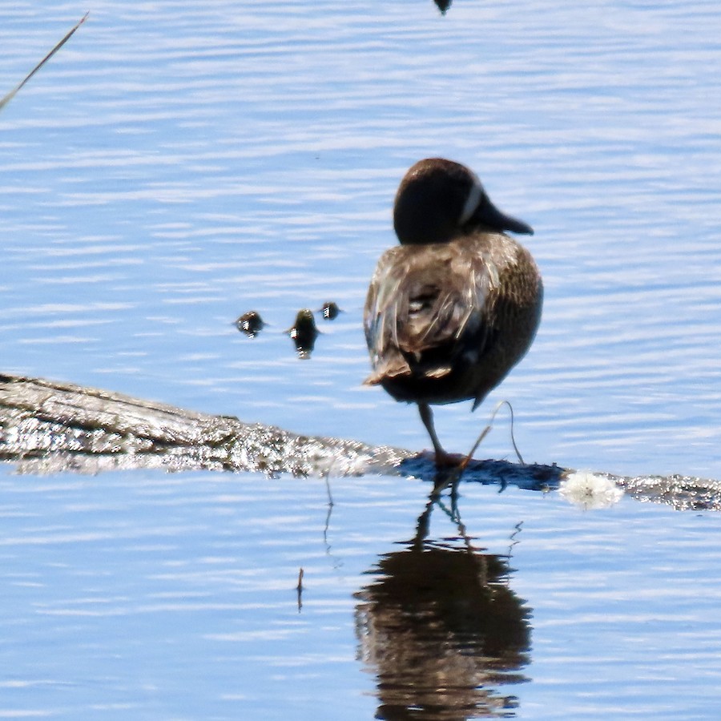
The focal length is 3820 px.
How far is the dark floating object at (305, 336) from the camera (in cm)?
1939.1
